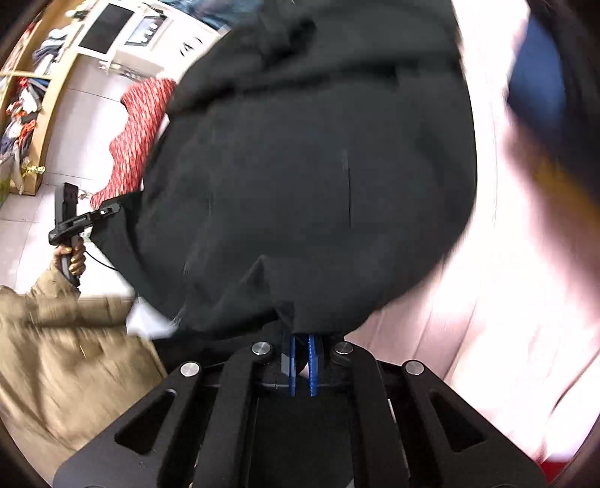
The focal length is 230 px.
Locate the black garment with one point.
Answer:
(308, 169)

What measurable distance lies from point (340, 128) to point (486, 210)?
0.163 m

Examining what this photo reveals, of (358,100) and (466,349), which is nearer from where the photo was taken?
(466,349)

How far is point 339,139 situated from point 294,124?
0.199 ft

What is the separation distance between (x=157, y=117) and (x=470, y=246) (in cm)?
77.6

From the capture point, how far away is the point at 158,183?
356 millimetres

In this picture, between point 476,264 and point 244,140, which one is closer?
point 476,264

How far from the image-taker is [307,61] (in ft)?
0.749

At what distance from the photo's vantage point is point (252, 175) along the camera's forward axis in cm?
25.1

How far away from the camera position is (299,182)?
223mm

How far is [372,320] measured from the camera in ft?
0.669

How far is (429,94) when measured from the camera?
6.89 inches

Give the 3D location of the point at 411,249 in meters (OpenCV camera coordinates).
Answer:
(0.088, 0.005, 0.168)

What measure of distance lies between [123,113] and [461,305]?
0.984m

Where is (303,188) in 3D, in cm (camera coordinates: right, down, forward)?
(0.3, -5.3, 21.9)

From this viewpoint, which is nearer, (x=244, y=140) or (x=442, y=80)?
(x=442, y=80)

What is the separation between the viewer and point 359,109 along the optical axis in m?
0.207

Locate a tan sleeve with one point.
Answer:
(93,311)

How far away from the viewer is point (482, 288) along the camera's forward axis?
14.8 cm
